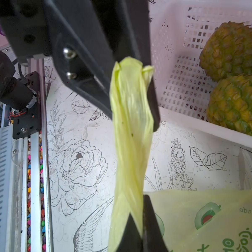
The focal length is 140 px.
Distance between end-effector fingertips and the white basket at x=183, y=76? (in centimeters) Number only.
31.4

